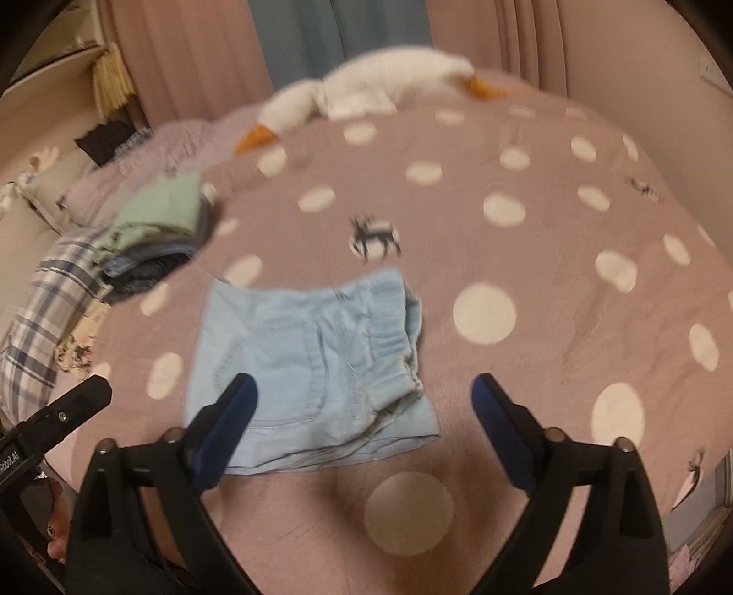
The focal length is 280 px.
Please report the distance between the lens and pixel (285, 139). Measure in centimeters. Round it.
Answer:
54 centimeters
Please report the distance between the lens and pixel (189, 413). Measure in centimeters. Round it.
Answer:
23 centimeters
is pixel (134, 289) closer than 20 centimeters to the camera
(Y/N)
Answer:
N
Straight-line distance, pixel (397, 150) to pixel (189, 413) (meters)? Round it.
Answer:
0.54 meters
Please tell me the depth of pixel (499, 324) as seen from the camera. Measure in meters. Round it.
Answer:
0.25 meters
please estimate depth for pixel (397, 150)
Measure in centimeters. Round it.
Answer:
49 centimeters
